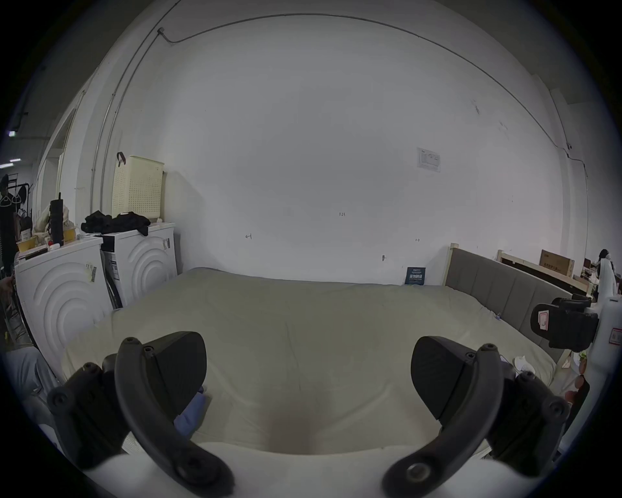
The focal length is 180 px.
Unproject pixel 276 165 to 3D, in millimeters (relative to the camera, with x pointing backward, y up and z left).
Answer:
(-1154, 576, 240)

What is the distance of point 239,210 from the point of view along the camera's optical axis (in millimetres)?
1215

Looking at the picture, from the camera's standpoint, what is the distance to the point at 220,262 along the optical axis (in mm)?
1285

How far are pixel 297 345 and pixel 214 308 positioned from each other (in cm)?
43.0

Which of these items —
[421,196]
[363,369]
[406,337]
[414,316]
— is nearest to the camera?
[363,369]

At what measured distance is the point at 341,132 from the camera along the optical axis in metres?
1.104

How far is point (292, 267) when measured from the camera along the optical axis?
128.2 centimetres

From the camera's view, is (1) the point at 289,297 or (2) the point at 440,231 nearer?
(1) the point at 289,297

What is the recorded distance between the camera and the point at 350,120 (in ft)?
3.555

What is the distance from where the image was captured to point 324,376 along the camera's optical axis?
0.454 m

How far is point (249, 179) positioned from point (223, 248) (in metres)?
0.538

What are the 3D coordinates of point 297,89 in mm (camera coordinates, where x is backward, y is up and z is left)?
(-1030, 1197, 101)

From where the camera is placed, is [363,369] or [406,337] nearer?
[363,369]

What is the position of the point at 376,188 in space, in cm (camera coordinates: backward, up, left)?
(-117.9, 42.2, -45.2)

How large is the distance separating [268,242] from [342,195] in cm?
60.4

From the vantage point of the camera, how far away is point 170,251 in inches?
42.97

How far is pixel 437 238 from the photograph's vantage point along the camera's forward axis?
1.239 metres

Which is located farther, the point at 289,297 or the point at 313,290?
the point at 313,290

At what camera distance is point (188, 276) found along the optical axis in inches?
40.42

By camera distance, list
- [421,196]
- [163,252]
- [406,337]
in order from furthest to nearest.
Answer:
1. [421,196]
2. [163,252]
3. [406,337]

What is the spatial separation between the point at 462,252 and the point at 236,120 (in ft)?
6.399

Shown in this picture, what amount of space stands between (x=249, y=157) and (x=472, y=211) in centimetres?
187.7

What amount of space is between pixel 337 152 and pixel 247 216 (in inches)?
30.06
